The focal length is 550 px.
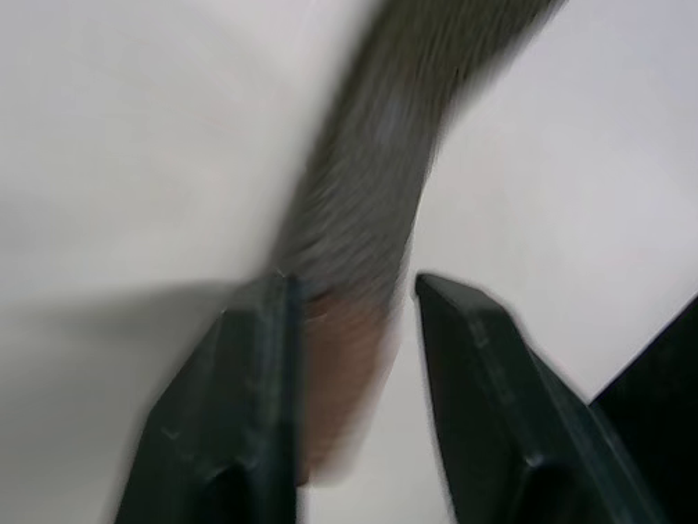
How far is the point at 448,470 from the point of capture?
8.2cm

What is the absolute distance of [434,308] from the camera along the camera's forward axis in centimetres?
9.2

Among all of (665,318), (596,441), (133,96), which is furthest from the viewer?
(665,318)

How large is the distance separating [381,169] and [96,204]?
0.055 m

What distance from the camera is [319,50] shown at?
0.103m

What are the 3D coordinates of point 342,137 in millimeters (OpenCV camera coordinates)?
(-1, -24, 107)

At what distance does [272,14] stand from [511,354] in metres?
0.074

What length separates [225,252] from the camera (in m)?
0.109

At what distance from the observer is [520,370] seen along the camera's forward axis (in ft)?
0.231

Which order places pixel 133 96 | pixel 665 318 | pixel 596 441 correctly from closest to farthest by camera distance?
pixel 596 441 → pixel 133 96 → pixel 665 318

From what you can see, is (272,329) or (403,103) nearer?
(272,329)

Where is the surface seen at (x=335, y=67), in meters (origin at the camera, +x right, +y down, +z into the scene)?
(-0.003, -0.038, 0.104)

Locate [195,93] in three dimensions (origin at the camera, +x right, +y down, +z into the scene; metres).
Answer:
(-0.028, -0.031, 0.097)

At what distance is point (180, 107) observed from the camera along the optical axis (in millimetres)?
97

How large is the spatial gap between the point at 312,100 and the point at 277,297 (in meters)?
0.044

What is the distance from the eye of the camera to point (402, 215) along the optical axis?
11.7 centimetres

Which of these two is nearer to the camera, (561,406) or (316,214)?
(561,406)

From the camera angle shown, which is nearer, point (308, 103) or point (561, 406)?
point (561, 406)

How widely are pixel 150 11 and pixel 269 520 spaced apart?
0.263 feet

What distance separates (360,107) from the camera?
107 mm

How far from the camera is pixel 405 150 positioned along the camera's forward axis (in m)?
0.114
